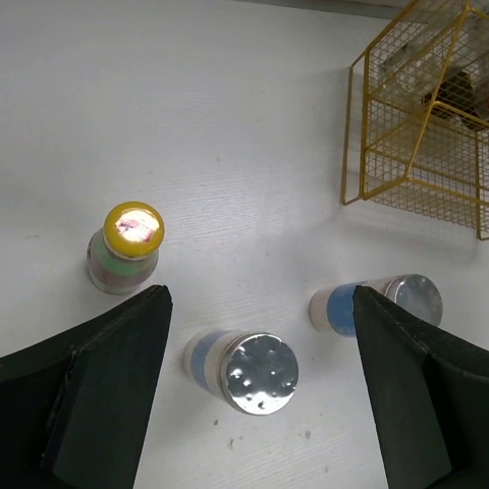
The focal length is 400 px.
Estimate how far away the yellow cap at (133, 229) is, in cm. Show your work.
Actual size ≈ 3.2 cm
Opposite edges: (104, 229), (164, 229)
Size in the image = 164 - 104 = 60 px
Distance from the camera = focal length * actual size / size in the image = 400 * 3.2 / 60 = 21.3 cm
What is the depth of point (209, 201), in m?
0.44
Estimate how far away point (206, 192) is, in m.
0.44
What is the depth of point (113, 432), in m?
0.10
